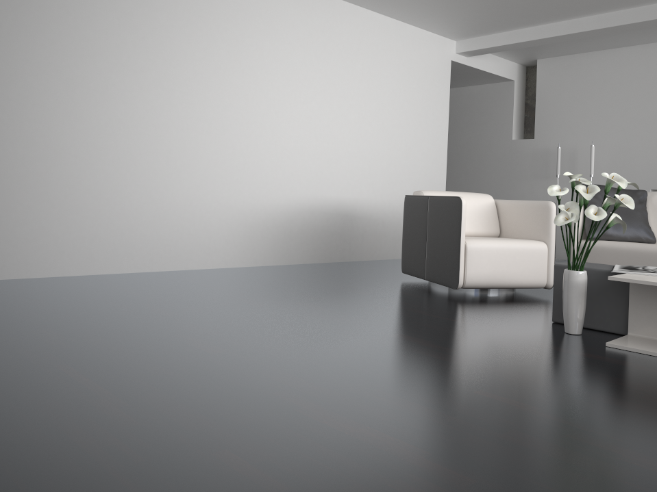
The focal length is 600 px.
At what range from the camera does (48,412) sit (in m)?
1.69

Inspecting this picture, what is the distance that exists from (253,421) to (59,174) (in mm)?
2950

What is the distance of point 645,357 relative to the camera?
8.52ft

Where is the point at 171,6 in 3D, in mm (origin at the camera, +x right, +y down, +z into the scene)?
(-1181, -1796, 4380)

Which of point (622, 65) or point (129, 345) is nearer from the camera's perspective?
point (129, 345)

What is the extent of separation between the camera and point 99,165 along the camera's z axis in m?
4.16

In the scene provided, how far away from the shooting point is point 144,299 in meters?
3.40

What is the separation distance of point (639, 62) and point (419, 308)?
490 centimetres

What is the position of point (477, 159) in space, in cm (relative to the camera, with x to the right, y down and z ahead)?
(204, -119, 815)

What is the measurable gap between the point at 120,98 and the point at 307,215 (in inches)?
77.9

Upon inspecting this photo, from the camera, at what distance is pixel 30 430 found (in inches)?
61.6

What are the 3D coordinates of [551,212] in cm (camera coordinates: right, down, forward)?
(154, -23, 415)

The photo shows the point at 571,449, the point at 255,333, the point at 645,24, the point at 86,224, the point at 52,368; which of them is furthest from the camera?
the point at 645,24

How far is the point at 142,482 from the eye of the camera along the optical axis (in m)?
1.32

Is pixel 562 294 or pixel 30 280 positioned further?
pixel 30 280

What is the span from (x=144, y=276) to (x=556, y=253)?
5.11 m

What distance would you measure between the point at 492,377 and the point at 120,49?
11.1ft

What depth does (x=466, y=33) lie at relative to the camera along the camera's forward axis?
644cm

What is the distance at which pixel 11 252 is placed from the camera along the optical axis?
3856 millimetres

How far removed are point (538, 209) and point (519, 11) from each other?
8.02 feet

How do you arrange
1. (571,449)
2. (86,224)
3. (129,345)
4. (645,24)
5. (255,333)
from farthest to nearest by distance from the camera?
(645,24) > (86,224) > (255,333) > (129,345) > (571,449)

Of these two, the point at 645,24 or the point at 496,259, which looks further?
the point at 645,24

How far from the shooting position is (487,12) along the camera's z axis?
5676mm
